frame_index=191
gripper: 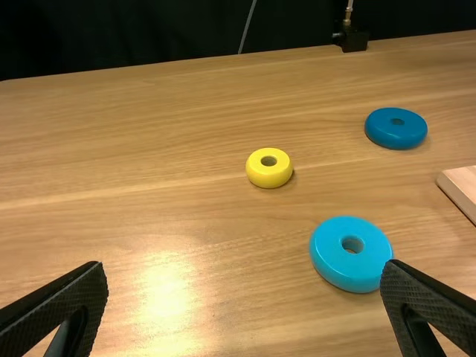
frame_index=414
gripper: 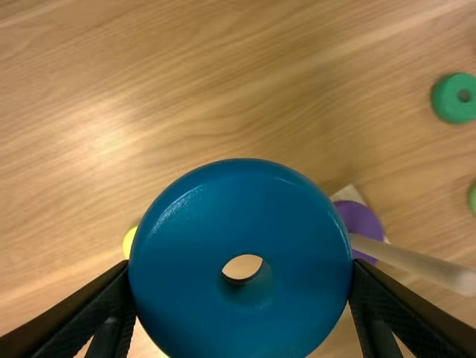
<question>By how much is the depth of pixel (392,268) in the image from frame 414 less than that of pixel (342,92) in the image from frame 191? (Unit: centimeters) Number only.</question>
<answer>10.3</answer>
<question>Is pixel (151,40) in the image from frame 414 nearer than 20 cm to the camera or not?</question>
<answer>Nope.</answer>
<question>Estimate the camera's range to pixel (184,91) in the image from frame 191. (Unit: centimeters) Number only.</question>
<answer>46.9</answer>
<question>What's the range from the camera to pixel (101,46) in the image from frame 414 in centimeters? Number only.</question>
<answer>32.5</answer>
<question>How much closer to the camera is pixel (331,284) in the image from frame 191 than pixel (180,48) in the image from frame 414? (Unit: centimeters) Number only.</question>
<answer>11.2</answer>
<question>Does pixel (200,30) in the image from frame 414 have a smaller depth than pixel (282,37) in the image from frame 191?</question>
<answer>Yep.</answer>
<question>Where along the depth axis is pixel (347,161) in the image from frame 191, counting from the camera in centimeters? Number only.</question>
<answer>31.9</answer>
